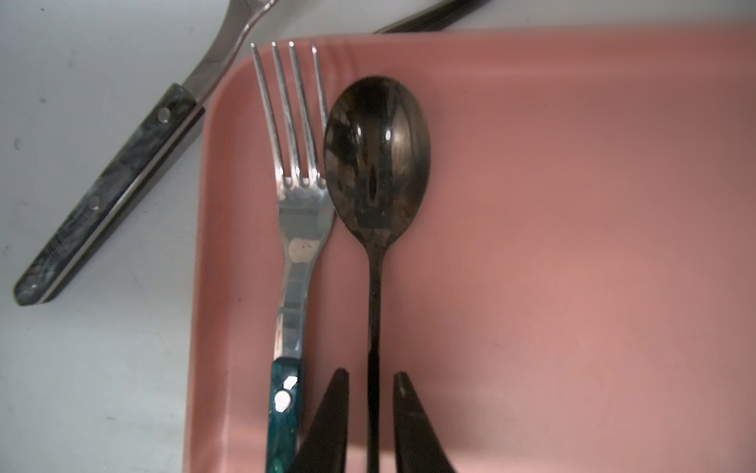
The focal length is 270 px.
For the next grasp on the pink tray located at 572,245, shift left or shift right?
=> right
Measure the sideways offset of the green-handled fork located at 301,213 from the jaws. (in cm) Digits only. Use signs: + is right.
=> -2.8
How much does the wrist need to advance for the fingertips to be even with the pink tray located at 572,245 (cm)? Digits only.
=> 2.3
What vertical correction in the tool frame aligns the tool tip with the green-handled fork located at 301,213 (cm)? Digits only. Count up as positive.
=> 4.7
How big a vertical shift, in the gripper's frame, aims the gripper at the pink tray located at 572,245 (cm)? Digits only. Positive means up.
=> 3.9
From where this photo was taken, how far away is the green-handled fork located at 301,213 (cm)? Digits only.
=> 10.4
